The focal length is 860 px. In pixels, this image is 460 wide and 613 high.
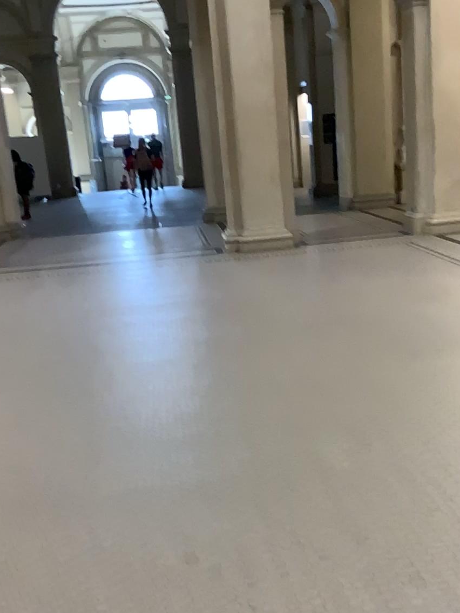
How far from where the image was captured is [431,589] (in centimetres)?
275

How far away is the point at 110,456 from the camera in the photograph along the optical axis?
4.22 meters

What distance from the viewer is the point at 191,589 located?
114 inches

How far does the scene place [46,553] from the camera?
3.26m

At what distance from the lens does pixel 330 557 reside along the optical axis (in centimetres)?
303

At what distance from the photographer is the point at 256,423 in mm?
4481

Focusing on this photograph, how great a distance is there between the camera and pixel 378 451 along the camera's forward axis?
3977 mm
